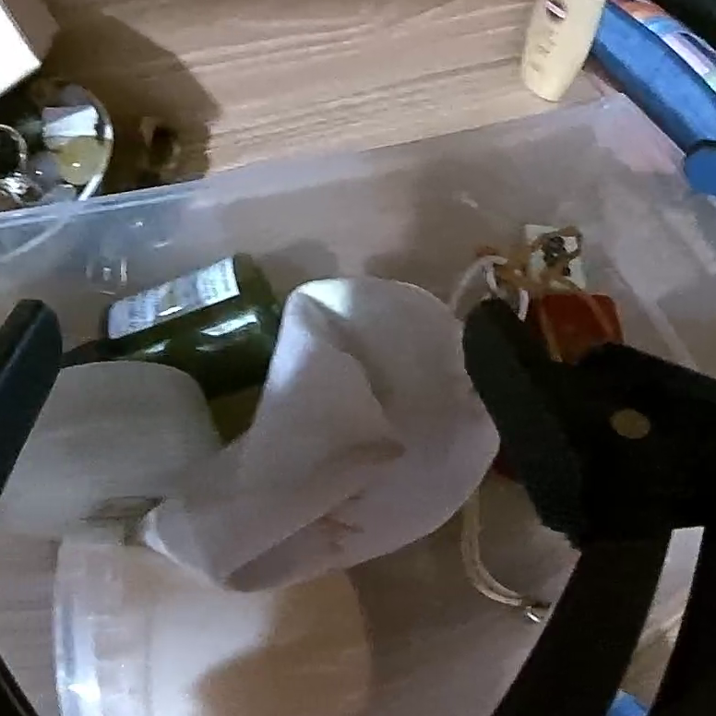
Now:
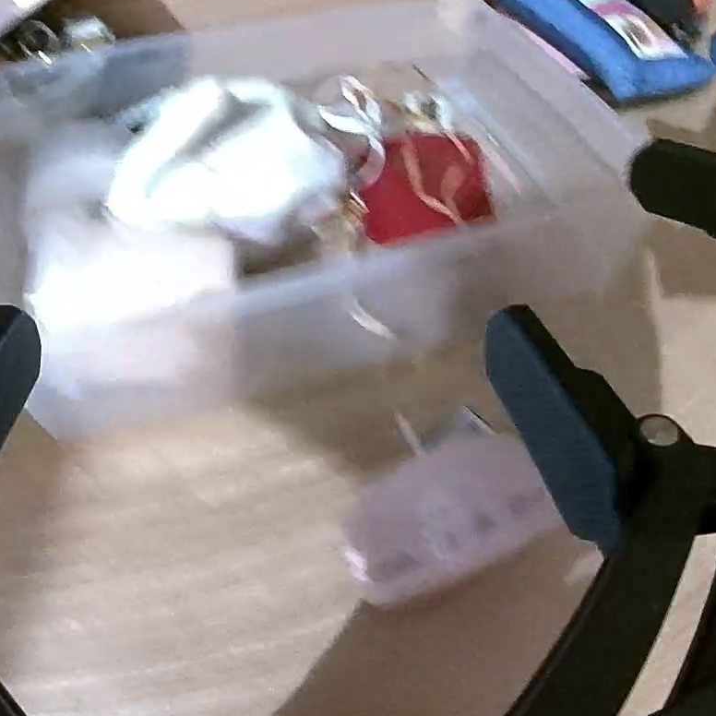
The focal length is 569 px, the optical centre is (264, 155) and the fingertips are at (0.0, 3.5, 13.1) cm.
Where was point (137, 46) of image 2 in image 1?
[159, 191]
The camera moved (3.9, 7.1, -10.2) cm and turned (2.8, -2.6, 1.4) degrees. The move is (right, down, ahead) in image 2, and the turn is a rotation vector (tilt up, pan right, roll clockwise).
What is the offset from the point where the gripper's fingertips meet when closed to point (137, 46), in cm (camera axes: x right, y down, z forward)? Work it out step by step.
Same point in image 1: (159, 191)
Lens distortion: small
Corrected for the turn = (159, 191) rotated by (-2.8, 2.6, -1.4) degrees = (186, 221)
Parallax in y = 221 - 46 = 175 px
Pixels from centre = 221 - 155 = 66 px
Depth = (focal length * move down - pixels from centre * move ahead) / parallax = (569 * 7.1 - 66 * (-10.2)) / 175 = (4039.9 - (-673.2)) / 175 = 4713.1 / 175 = 26.9 cm
Right of the camera ~ -6.2 cm
Down from the camera ~ -5.3 cm
From the fingertips = (right, down, depth) - fingertips = (-6.2, -5.3, 26.9) - (0.0, 3.5, 13.1) = (-6.2, -8.8, 13.8) cm
If I closed now, would that point be between the fingertips? no
